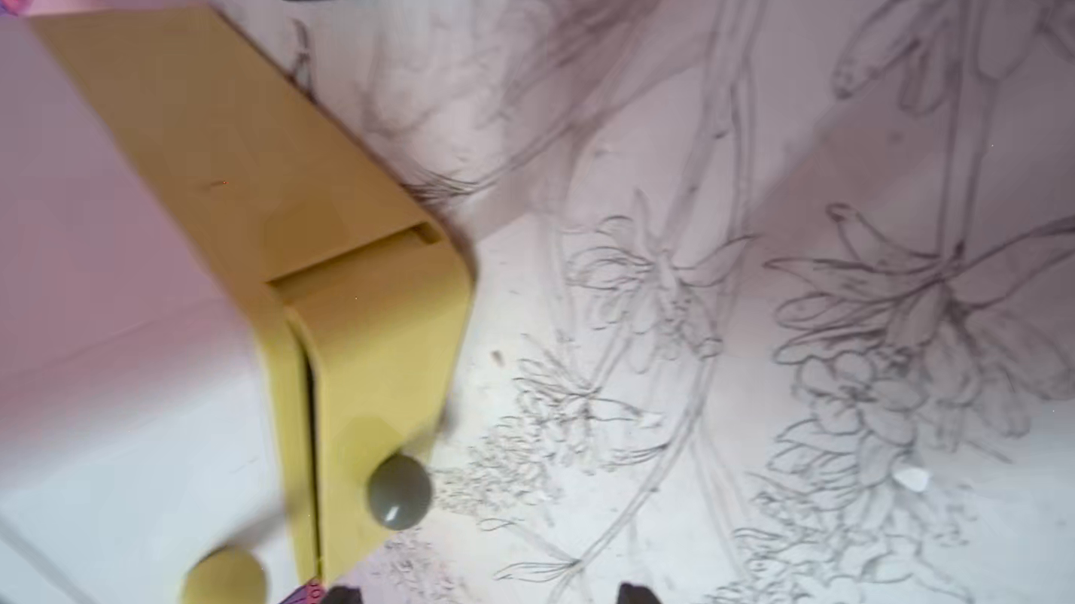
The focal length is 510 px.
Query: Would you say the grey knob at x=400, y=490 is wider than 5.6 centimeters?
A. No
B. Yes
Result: A
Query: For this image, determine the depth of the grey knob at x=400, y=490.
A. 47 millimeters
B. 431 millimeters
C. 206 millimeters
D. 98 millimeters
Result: C
